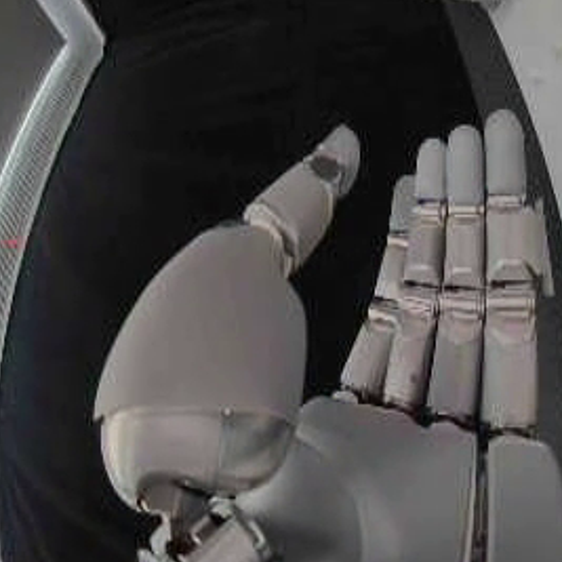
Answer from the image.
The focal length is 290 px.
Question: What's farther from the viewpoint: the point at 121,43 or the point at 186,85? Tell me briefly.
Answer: I'd go with the point at 121,43.

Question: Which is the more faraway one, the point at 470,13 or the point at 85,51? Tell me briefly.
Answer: The point at 85,51 sits farther back.

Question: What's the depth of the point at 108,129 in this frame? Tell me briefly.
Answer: Estimated at 108.5 centimeters.

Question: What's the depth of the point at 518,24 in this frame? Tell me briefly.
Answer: Its depth is about 18.1 centimeters.

